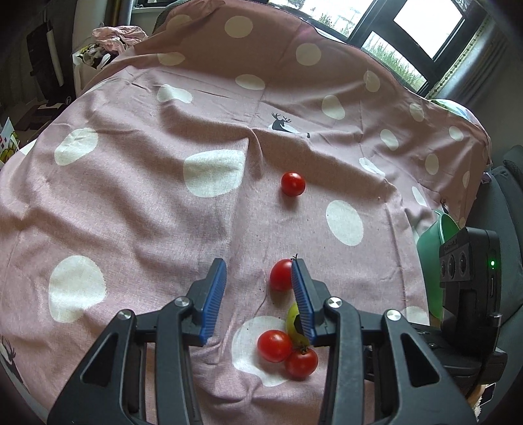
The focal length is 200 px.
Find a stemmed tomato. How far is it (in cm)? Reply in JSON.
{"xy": [281, 275], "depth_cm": 16.6}
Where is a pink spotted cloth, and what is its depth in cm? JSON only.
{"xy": [137, 203], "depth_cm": 16.1}
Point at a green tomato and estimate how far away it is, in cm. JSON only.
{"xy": [291, 320], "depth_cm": 14.4}
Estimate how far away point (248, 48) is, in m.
0.358
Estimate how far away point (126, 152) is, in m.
0.187
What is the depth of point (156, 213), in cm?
16.5
